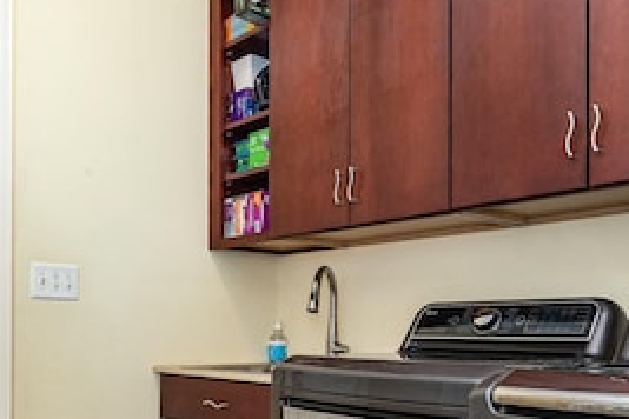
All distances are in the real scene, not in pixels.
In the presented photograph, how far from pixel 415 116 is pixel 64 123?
47.6 inches

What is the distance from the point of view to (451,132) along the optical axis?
1906 millimetres

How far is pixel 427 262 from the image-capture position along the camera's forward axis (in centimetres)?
235

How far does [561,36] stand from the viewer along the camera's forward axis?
171 cm

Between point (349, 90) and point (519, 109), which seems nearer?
point (519, 109)

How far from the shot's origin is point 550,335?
68.8 inches

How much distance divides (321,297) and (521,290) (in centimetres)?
86

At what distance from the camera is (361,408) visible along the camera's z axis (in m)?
1.45

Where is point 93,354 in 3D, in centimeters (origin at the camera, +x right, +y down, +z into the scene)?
(-80, 52, 228)

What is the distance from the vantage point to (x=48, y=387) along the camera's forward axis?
7.03 feet

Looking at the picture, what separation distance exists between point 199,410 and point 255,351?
0.59 meters

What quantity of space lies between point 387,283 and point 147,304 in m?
0.91

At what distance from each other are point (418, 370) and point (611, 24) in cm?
91

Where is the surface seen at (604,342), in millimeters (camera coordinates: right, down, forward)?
(721, 342, 1674)

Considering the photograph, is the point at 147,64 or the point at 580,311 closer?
the point at 580,311

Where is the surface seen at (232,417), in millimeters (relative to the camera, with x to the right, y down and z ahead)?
(-272, 686, 2074)

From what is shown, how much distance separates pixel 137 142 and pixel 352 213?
912 mm

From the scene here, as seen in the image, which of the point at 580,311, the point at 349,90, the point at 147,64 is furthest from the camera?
the point at 147,64

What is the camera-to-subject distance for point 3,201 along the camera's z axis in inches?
83.2

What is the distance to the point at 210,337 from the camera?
8.65ft

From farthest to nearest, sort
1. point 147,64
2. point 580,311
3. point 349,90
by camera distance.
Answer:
point 147,64 > point 349,90 > point 580,311

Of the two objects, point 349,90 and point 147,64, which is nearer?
point 349,90

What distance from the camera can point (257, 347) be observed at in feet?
9.17
